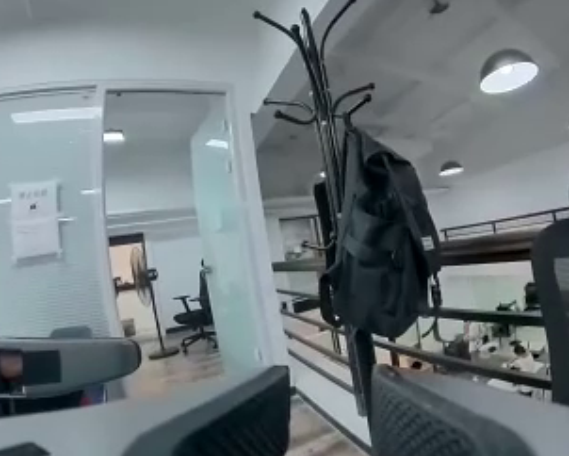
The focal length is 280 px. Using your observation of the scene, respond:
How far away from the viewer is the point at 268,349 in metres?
1.896

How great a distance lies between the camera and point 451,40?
2.636m

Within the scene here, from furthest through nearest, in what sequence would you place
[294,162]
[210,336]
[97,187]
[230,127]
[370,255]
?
[294,162] > [210,336] > [230,127] > [97,187] > [370,255]

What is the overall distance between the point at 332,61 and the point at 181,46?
1894 mm

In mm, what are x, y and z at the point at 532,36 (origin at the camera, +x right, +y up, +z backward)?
(2942, 2407, -2314)

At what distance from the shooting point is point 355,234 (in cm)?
48.4

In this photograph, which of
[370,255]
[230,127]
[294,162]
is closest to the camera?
[370,255]

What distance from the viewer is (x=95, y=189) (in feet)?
5.545

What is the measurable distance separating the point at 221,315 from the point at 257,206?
1119 millimetres

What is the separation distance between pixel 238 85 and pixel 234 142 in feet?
1.575

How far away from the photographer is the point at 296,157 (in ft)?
16.734

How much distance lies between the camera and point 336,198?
66.6 cm

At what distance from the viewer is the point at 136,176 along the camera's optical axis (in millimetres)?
3921

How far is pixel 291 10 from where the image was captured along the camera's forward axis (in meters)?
1.431

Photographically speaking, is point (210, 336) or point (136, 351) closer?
point (136, 351)

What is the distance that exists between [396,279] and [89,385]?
43.0 centimetres

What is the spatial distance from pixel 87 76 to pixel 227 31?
1.113 meters

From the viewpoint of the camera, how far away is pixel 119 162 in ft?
12.571

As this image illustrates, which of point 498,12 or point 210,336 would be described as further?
point 210,336

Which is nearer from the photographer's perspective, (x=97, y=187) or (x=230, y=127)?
(x=97, y=187)

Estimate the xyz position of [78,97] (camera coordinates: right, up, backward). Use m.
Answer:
(-1.447, 0.887, -1.706)

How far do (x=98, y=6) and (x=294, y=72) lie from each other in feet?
5.613

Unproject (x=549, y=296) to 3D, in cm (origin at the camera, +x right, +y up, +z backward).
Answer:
(42.3, -11.4, -33.8)
